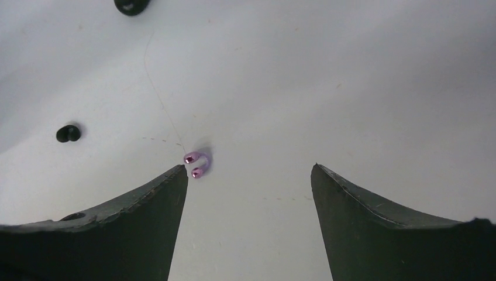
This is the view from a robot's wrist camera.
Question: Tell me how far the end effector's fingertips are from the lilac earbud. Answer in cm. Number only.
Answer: 14.8

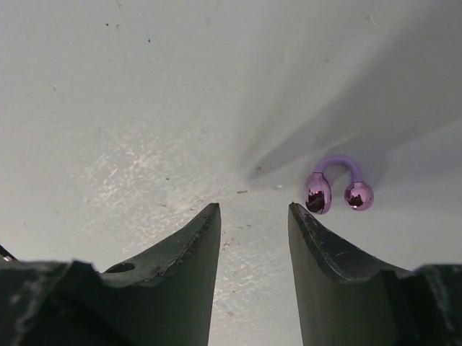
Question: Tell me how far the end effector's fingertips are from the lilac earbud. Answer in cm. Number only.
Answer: 4.8

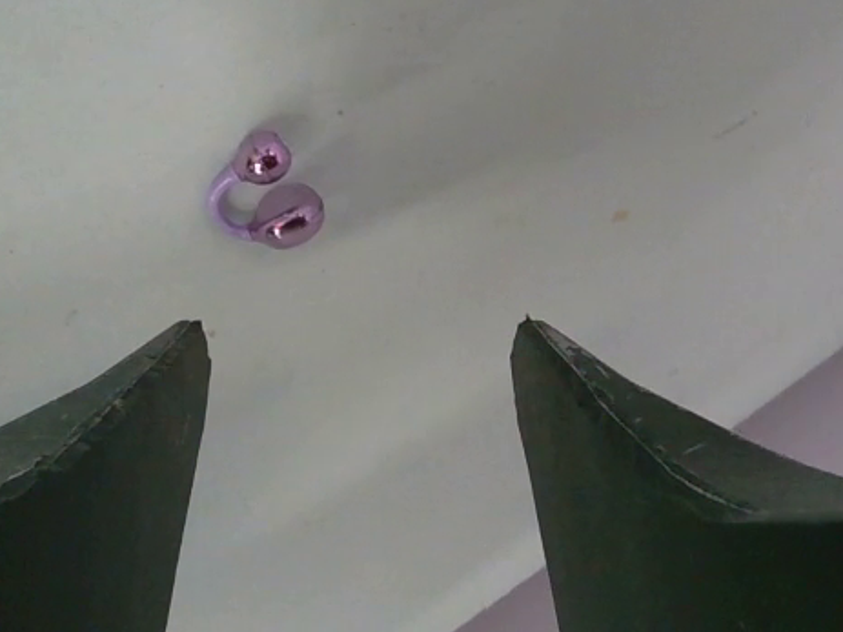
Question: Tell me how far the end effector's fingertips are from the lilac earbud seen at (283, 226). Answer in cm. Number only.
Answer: 5.1

